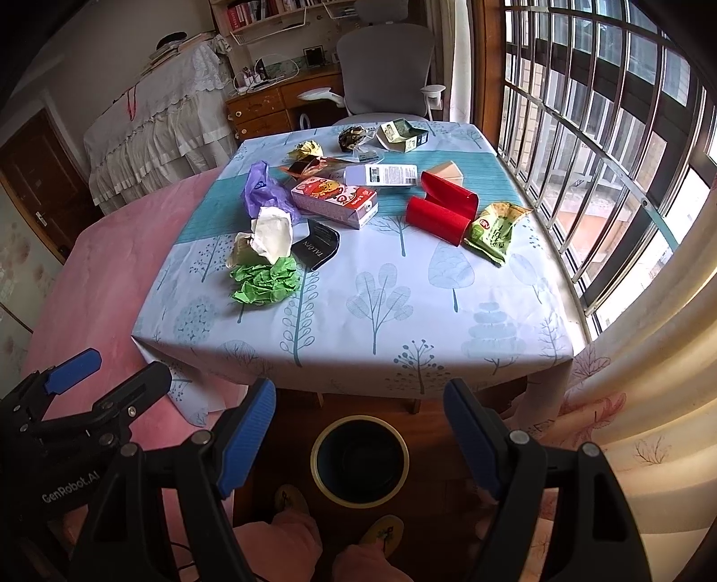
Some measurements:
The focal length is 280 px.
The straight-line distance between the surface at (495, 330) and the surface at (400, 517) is 29.4 inches.
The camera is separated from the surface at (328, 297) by 13.0 inches.
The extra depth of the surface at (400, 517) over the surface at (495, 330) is 15.6 inches.
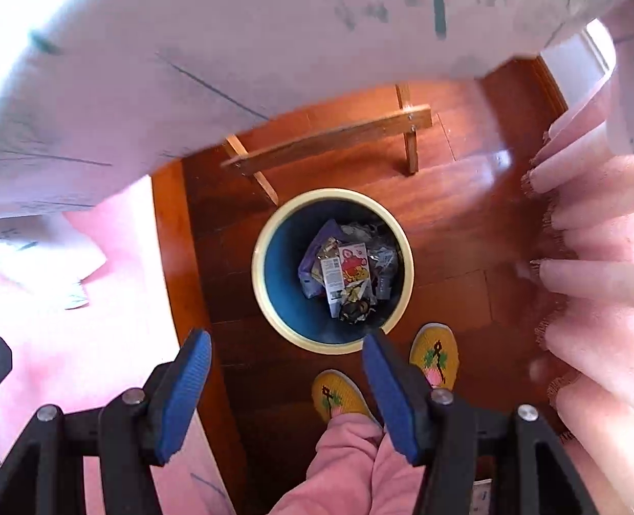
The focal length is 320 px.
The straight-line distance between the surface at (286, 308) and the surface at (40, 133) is 17.3 inches.
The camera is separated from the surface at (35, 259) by 10.0 inches.
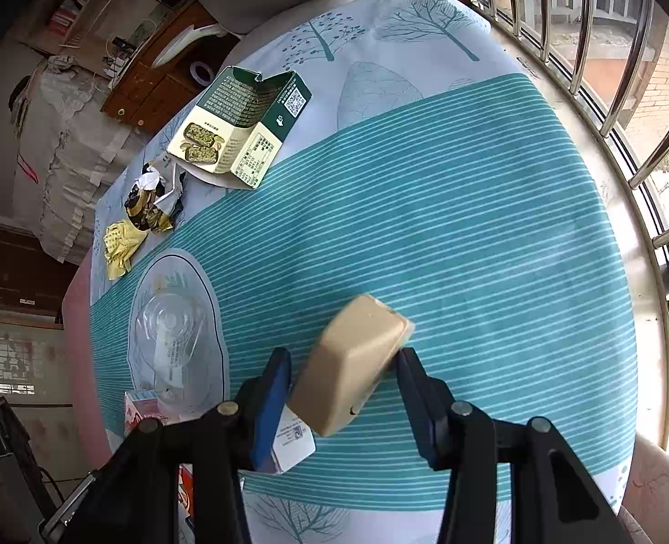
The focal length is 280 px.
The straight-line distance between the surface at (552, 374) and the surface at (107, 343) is 19.6 inches.
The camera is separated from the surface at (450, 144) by 5.1 inches.
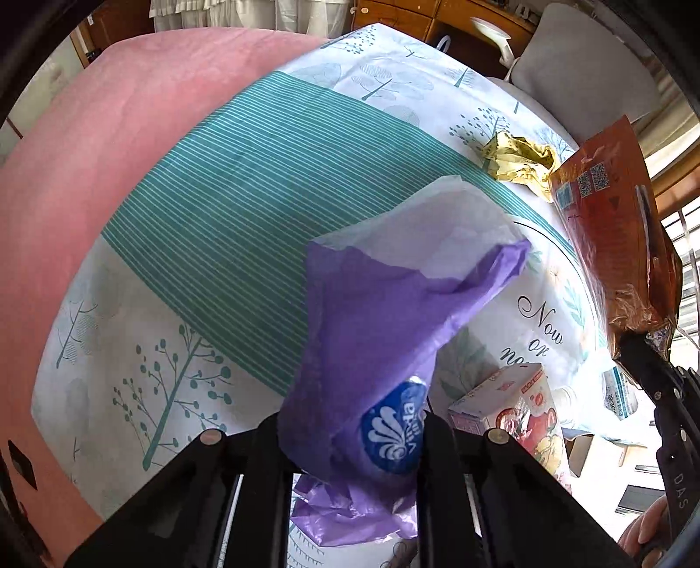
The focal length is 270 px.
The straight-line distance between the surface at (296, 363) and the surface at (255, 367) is 0.9 inches.
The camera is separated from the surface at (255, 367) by 5.4 inches.
